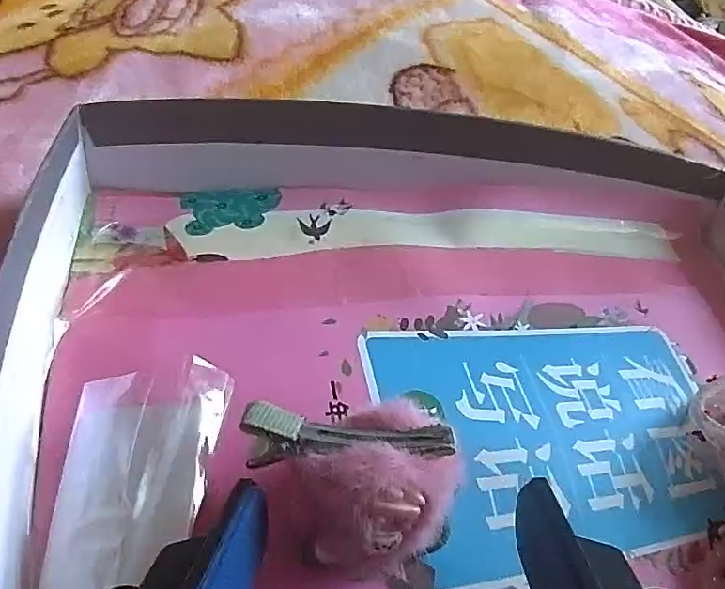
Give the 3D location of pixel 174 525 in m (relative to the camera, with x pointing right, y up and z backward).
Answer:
(-0.040, -0.047, -0.108)

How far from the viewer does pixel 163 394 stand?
0.437 ft

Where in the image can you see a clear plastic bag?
[145,451]

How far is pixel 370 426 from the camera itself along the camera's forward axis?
123 millimetres

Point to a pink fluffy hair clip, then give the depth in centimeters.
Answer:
(378, 497), 11.0 centimeters

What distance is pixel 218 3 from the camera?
0.34 metres

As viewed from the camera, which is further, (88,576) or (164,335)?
(164,335)

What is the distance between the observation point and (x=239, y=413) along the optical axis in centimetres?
15.1

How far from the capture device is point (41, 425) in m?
0.14

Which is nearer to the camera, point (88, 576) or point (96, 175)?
point (88, 576)

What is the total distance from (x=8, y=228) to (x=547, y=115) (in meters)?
0.28

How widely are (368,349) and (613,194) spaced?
0.15 m

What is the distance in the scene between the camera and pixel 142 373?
142 millimetres

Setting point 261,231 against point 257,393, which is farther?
point 261,231

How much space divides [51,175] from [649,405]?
209 mm

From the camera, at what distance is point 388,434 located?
12.1cm

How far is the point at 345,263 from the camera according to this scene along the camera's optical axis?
0.651 ft

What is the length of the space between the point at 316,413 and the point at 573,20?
18.96 inches

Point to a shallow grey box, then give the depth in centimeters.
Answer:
(9, 329), 12.6 centimeters

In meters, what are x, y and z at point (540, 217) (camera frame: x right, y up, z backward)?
(0.075, 0.034, -0.236)
